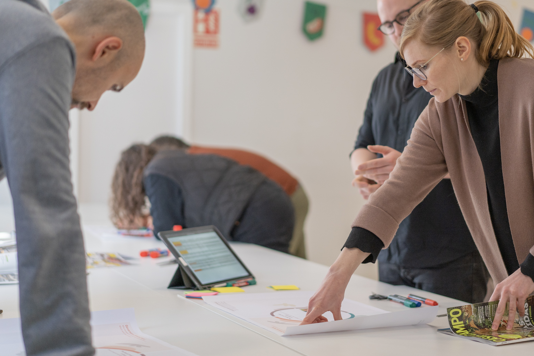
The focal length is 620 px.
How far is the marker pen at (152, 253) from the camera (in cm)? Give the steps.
Edge pixels: (139, 255), (169, 251)
Actual size across the view ≈ 10.5 cm
Apparent size = √((169 − 139)² + (255 − 251)²) = 30 px
Distance from the camera = focal length × actual size / apparent size = 620 × 10.5 / 30 = 217.0 cm
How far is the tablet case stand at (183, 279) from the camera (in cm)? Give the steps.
Edge pixels: (167, 287), (196, 287)
Actual size across the view ≈ 7.7 cm
Apparent size = 196 − 167 = 29 px
Distance from the camera = focal length × actual size / apparent size = 620 × 7.7 / 29 = 164.6 cm
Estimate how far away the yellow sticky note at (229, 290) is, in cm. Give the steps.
Edge pixels: (211, 290), (242, 289)
Actual size across the view ≈ 8.3 cm
Apparent size = √((242 − 211)² + (290 − 289)²) = 31 px
Distance from the camera = focal length × actual size / apparent size = 620 × 8.3 / 31 = 166.0 cm
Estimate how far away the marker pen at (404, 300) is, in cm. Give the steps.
Edge pixels: (388, 295), (420, 306)
Actual size across the view ≈ 8.3 cm
Apparent size = √((420 − 388)² + (306 − 295)²) = 34 px
Distance from the camera = focal length × actual size / apparent size = 620 × 8.3 / 34 = 151.4 cm
